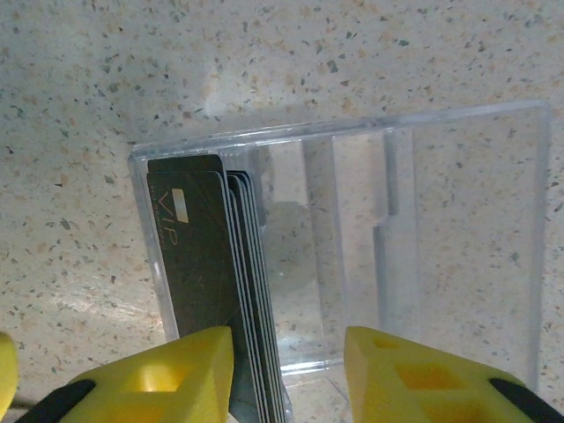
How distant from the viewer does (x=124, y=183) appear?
0.451 feet

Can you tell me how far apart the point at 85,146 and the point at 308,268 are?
10.2 centimetres

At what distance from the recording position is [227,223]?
0.09 m

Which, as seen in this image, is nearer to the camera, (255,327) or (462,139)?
(255,327)

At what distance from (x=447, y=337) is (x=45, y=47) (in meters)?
0.20

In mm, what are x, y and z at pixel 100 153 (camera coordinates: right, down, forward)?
(-72, -24, 135)

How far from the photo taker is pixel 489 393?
0.190 ft

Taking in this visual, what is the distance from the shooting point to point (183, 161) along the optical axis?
0.325ft

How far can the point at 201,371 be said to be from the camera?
0.07 metres

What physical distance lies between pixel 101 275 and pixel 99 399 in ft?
0.32

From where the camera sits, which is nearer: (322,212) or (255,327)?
(255,327)

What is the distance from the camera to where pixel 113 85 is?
0.13 meters

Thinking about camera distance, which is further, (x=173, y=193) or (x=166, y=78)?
(x=166, y=78)

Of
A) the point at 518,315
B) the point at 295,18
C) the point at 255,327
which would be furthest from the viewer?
the point at 518,315

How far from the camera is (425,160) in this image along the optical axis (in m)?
0.14

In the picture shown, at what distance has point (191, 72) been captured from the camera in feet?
0.42

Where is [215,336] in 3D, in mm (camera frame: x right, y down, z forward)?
(-16, 29, 83)

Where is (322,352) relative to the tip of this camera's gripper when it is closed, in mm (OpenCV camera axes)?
(16, 28, 64)

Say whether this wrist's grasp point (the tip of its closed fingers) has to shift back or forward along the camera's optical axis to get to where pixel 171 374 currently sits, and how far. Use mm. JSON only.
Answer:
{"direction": "back", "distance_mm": 21}

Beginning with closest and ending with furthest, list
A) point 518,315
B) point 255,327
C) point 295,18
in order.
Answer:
point 255,327 < point 295,18 < point 518,315

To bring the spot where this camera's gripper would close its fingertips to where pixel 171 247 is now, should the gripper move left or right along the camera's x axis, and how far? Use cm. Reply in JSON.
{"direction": "left", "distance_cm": 4.0}

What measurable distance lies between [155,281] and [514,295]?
0.523ft

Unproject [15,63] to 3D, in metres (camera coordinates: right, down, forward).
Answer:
(-0.099, -0.056, 0.126)

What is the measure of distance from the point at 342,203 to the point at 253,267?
0.06 m

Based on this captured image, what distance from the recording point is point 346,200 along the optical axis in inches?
5.61

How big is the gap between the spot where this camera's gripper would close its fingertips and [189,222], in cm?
4.5

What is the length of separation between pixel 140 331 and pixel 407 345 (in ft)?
0.39
